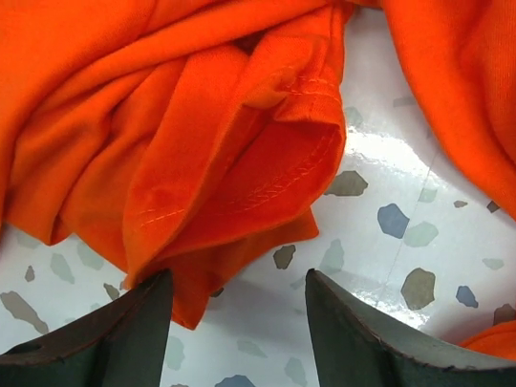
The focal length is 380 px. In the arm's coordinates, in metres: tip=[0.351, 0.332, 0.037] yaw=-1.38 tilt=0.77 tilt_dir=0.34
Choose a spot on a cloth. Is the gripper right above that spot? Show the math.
Cloth: pixel (124, 126)
Going straight down, the gripper lands at: (244, 271)
Error right in the image ≈ -0.035 m
Error up in the image ≈ 0.057 m
Image right, in the arm's axes = (cos(yaw), sin(yaw)) = (cos(-1.38), sin(-1.38)) = (0.190, -0.982)
Image up, in the arm's axes = (-sin(yaw), cos(yaw)) = (0.982, 0.190)
Move = error right × image right + error up × image up = -0.035 × (0.190, -0.982) + 0.057 × (0.982, 0.190) = (0.049, 0.045) m
Target = tip + move = (0.351, 0.332) + (0.049, 0.045) = (0.400, 0.377) m
Length of the move = √(0.049² + 0.045²) = 0.067 m
Lined up (within 0.02 m)? 0.067 ≥ 0.02, so no
